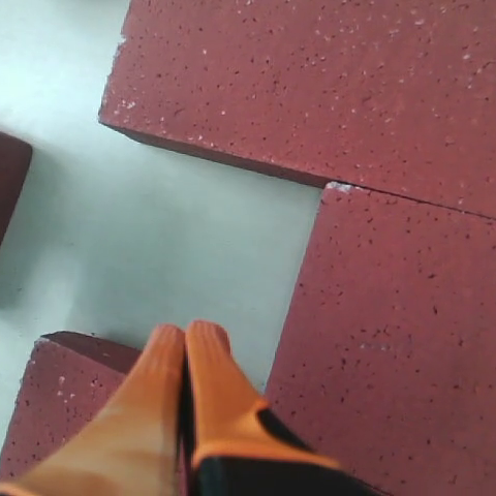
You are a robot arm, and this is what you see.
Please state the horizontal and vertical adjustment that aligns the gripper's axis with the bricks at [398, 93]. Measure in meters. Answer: right by 0.092m / up by 0.049m
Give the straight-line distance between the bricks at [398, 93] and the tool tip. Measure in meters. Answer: 0.162m
